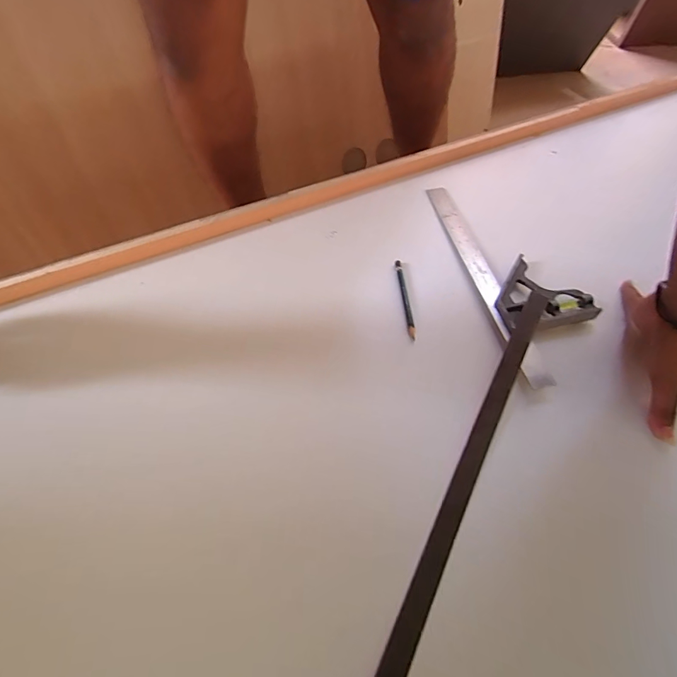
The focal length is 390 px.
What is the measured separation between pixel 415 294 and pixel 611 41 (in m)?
1.474

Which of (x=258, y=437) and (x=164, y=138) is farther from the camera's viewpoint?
(x=164, y=138)

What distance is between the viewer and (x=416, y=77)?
21.19 inches

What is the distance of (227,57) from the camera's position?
45.6 centimetres

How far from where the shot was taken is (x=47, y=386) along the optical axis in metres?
0.396

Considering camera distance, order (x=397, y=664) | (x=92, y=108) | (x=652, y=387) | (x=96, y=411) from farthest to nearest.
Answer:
(x=92, y=108) → (x=96, y=411) → (x=652, y=387) → (x=397, y=664)

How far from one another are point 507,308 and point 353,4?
26.66 inches

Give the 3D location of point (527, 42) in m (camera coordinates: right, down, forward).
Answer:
(0.597, -0.933, 1.241)

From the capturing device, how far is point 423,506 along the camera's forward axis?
1.136 ft

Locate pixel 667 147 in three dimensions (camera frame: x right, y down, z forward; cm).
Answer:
(53.6, -31.1, 64.2)

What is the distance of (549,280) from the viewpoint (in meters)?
0.647

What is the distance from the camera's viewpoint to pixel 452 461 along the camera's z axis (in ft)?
1.150

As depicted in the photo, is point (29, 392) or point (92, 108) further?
point (92, 108)

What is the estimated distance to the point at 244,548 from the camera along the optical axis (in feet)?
1.391

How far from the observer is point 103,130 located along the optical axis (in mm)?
668

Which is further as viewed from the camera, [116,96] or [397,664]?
[116,96]

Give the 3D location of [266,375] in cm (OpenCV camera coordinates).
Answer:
(-8.7, 4.5, 47.7)

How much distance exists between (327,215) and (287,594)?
1.398ft

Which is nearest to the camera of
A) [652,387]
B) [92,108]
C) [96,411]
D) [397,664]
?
[397,664]

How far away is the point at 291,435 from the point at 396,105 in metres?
0.495

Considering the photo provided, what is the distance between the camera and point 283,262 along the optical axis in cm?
48.8

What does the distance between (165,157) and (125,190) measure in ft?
0.313

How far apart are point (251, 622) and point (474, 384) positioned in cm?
34.3
